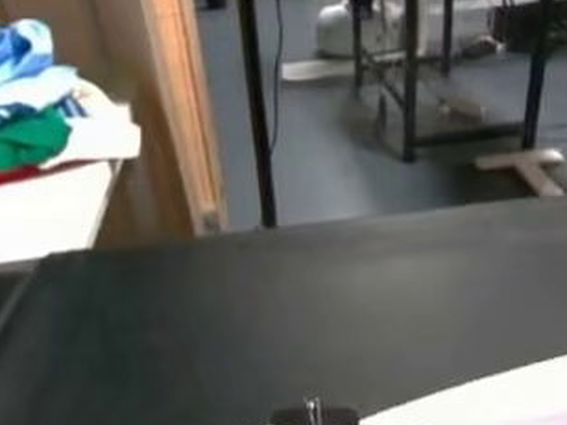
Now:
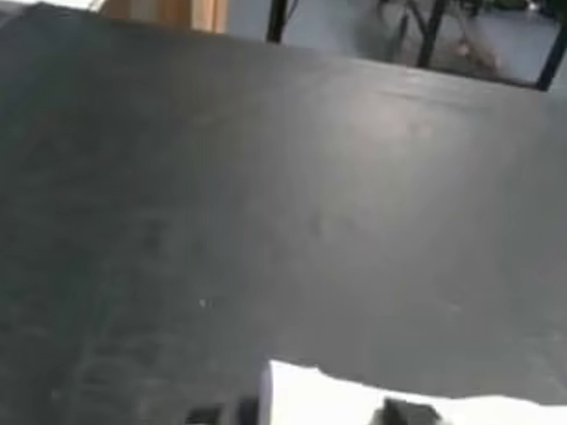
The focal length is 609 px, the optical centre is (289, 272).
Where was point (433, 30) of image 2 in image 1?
[410, 101]
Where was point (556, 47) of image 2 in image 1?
[532, 84]
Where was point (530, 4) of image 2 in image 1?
[497, 45]
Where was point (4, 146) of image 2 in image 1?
[48, 424]
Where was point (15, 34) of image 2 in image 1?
[36, 295]
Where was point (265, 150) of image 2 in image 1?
[275, 354]
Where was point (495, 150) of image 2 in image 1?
[486, 284]
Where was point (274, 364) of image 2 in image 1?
out of view
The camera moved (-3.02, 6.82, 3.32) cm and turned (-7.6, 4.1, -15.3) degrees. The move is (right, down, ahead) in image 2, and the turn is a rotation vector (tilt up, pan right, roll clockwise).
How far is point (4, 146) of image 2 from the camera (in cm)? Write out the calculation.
Same point in image 1: (48, 424)
Lens distortion: small
Without the rotation = (48, 424) rotated by (7.6, -4.1, 15.3) degrees = (-21, 270)
Parallax in y = 270 − 146 = 124 px
Pixels from centre = 270 − 272 = -2 px
Depth = (focal length × move down − pixels from centre × move ahead) ÷ parallax = (609 × 6.82 − (-2) × 3.32) ÷ 124 = (4153.38 − (-6.64)) ÷ 124 = 4160.02 ÷ 124 = 33.5 cm
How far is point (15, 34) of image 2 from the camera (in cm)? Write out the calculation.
Same point in image 1: (36, 295)
Lens distortion: small
Without the rotation = (36, 295) rotated by (7.6, -4.1, 15.3) degrees = (-5, 138)
Parallax in y = 138 − 34 = 104 px
Pixels from centre = 138 − 272 = -134 px
Depth = (focal length × move down − pixels from centre × move ahead) ÷ parallax = (609 × 6.82 − (-134) × 3.32) ÷ 104 = (4153.38 − (-444.88)) ÷ 104 = 4598.26 ÷ 104 = 44.2 cm
